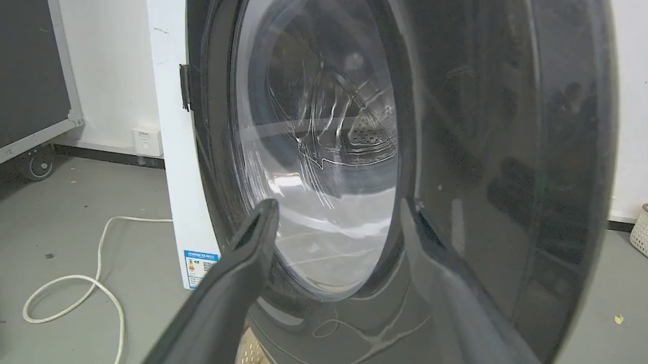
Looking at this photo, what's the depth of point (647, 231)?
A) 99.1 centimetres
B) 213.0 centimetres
A) 99.1 centimetres
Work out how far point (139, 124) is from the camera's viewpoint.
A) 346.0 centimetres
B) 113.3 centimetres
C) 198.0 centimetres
B) 113.3 centimetres
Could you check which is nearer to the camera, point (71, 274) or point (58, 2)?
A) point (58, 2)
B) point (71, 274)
B) point (71, 274)
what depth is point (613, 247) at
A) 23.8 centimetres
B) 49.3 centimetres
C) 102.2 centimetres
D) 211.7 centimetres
C) 102.2 centimetres
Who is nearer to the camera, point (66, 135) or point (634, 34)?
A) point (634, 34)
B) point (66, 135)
A) point (634, 34)
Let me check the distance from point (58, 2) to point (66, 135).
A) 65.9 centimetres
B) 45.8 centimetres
B) 45.8 centimetres
